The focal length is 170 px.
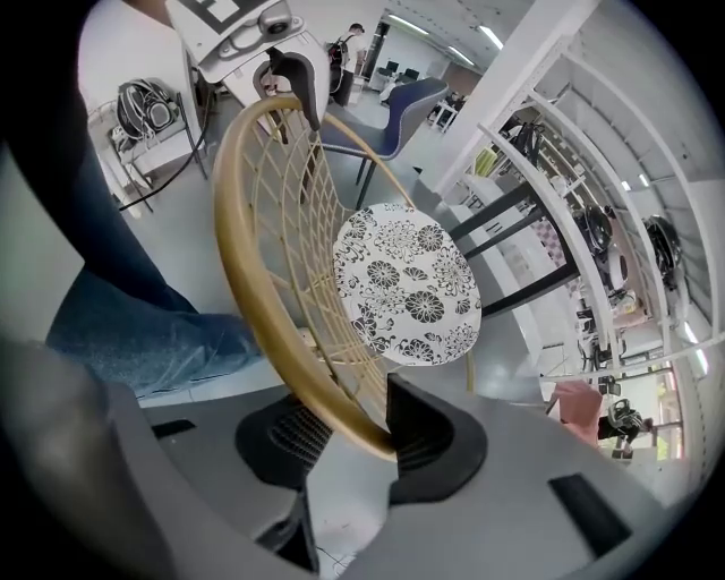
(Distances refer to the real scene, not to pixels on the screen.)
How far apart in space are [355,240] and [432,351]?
28.3cm

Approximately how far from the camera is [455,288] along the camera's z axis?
0.429 m

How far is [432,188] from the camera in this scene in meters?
1.359

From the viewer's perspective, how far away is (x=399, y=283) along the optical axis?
0.342 meters

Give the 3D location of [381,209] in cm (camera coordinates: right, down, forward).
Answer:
(3.9, -19.0, 40.1)

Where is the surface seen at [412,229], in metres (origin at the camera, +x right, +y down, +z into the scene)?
(0.126, -0.150, 0.434)

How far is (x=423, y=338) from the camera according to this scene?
331mm

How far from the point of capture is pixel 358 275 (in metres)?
0.342

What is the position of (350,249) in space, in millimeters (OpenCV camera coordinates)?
(-32, -76, 354)

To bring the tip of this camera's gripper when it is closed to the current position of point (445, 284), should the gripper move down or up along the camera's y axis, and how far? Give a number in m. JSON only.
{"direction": "up", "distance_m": 0.055}

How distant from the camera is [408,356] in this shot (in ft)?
0.983

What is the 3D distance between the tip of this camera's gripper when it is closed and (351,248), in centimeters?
28.2

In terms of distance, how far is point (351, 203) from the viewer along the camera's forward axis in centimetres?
103.1

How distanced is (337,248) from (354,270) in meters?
0.055

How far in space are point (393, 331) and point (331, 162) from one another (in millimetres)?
1364

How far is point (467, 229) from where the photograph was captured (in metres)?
0.632

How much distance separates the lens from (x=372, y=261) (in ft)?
1.164

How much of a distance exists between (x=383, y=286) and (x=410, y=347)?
0.425ft

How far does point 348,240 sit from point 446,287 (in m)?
0.273

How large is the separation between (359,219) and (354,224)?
22mm

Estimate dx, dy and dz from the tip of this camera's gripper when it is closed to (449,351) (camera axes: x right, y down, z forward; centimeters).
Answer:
(18.3, 8.7, 22.0)
